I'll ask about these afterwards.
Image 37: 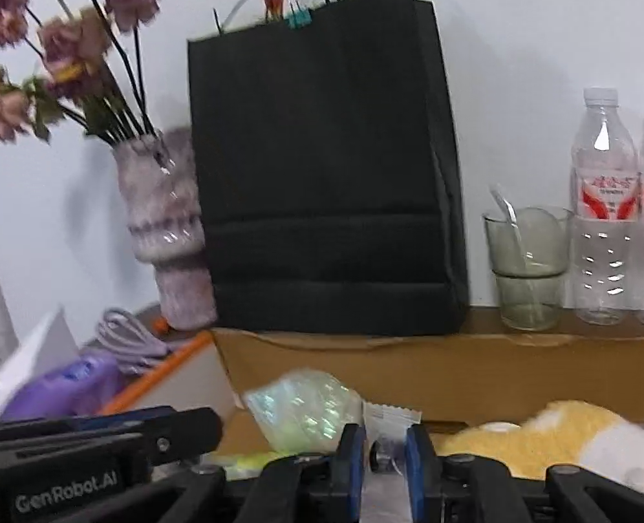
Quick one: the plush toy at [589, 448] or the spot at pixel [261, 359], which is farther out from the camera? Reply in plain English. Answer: The more distant is the spot at pixel [261, 359].
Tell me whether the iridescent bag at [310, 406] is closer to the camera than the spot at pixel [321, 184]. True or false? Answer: true
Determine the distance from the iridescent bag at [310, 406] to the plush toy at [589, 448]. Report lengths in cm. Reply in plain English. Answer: I'd say 16.8 centimetres.
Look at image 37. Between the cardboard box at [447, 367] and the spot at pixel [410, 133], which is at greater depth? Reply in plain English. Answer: The spot at pixel [410, 133] is farther.
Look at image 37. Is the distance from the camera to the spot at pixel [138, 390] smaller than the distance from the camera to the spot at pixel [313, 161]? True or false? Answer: true
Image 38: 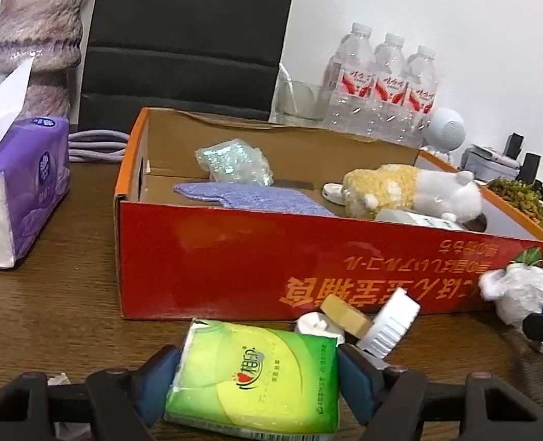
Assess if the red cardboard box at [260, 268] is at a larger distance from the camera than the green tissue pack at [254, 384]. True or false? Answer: true
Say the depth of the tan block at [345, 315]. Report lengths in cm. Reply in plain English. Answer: Approximately 20.3 centimetres.
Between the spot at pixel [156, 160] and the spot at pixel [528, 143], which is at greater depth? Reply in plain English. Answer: The spot at pixel [528, 143], I'd say.
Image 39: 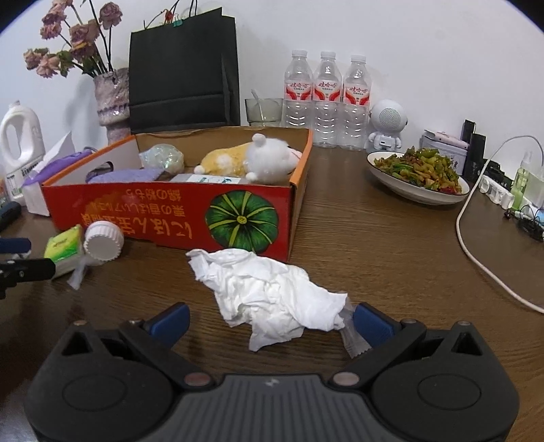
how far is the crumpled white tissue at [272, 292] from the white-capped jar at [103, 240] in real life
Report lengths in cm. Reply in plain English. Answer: Roughly 16.6 centimetres.
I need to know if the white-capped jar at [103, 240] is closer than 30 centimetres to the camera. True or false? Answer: true
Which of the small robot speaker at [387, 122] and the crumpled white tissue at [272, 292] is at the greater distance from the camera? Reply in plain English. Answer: Looks like the small robot speaker.
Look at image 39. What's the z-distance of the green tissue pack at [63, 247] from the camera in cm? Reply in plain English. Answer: The green tissue pack at [63, 247] sits about 20.1 centimetres away.
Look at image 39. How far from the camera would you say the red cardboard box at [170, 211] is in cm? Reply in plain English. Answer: It's about 20.2 centimetres away.
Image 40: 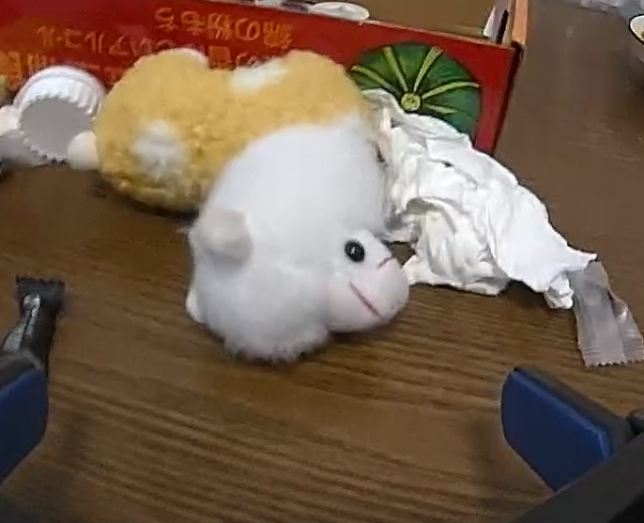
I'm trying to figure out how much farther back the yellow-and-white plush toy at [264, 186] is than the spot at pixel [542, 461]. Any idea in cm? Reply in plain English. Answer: Approximately 8.2 centimetres.
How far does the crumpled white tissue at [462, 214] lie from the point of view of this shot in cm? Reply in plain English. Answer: The crumpled white tissue at [462, 214] sits about 24.2 centimetres away.
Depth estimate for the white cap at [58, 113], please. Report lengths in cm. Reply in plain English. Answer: Roughly 27.4 centimetres.
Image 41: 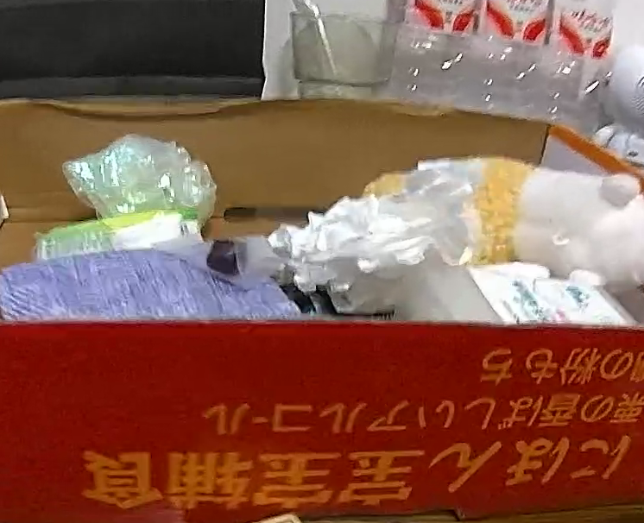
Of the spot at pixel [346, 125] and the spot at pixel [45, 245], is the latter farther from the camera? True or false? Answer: false
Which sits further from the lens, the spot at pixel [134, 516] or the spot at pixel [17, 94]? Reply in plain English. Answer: Farther: the spot at pixel [17, 94]
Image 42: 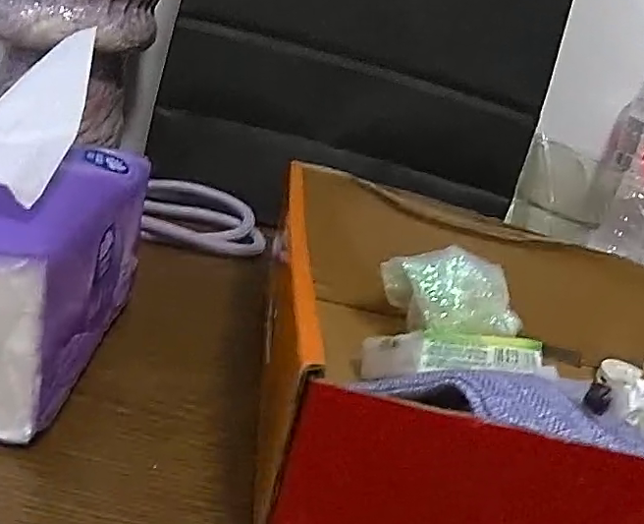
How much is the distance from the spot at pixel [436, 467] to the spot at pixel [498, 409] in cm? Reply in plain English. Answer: Roughly 5.3 centimetres.
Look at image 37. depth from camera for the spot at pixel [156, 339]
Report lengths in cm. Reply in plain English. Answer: Roughly 53.6 centimetres.
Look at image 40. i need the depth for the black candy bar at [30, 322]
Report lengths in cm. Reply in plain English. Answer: Roughly 20.1 centimetres from the viewpoint.
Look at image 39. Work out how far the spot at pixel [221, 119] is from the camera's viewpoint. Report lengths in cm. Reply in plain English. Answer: 48.0 centimetres or so.
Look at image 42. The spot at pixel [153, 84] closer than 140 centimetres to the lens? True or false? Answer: true
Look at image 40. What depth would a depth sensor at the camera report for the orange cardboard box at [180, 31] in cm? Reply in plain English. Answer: It's about 27.5 centimetres away.
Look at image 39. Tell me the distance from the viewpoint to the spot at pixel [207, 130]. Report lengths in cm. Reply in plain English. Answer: It's 37.7 centimetres away.
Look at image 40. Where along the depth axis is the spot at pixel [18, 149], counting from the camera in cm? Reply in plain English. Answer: The depth is 28.1 centimetres.
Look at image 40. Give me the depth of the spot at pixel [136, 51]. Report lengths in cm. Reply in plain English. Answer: The spot at pixel [136, 51] sits about 28.6 centimetres away.
